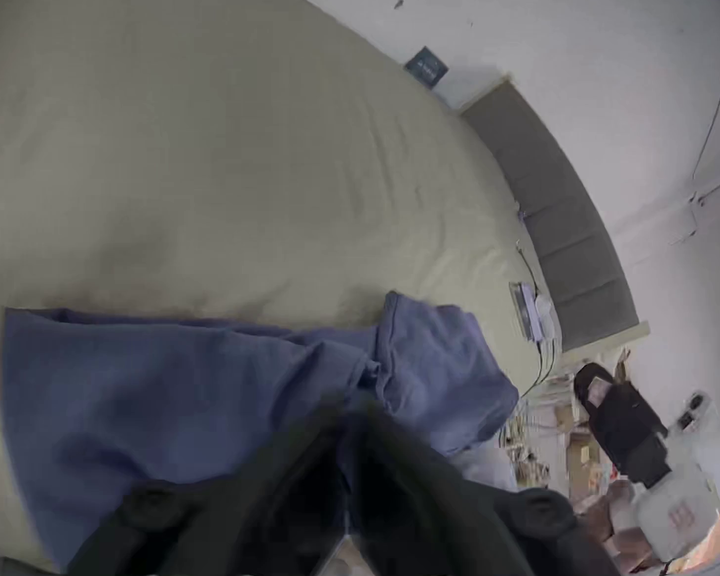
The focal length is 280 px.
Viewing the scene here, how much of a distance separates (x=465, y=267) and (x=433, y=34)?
1.018m

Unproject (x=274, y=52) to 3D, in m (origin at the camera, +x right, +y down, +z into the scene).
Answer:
(-0.118, -0.329, 0.286)

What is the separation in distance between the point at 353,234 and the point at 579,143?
199.7 cm

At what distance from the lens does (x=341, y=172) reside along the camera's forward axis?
11.30 inches

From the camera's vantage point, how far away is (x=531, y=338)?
0.609m

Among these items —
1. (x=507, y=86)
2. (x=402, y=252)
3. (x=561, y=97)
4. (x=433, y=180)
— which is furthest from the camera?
(x=561, y=97)

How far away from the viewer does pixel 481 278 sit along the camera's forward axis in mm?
478

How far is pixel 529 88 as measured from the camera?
1.026 metres

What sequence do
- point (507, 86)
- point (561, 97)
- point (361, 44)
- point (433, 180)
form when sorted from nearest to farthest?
point (433, 180)
point (361, 44)
point (507, 86)
point (561, 97)

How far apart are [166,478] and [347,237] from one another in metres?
0.234

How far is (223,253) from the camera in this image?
0.170m

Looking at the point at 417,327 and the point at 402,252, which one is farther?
the point at 402,252

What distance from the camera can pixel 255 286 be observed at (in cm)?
18.0

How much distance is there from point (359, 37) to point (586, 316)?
115.2 centimetres

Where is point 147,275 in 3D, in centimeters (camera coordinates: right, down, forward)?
(-12.2, -0.6, 13.0)

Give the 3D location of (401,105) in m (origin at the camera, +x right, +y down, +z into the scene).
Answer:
(0.095, -0.403, 0.529)

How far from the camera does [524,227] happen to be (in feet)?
2.802

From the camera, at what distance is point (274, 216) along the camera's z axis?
0.682 feet

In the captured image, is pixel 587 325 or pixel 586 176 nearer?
pixel 587 325

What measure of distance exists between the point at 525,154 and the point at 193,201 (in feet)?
3.713

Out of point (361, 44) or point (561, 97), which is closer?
point (361, 44)

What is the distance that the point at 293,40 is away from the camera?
33.8cm

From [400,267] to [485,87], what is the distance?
50.03 inches
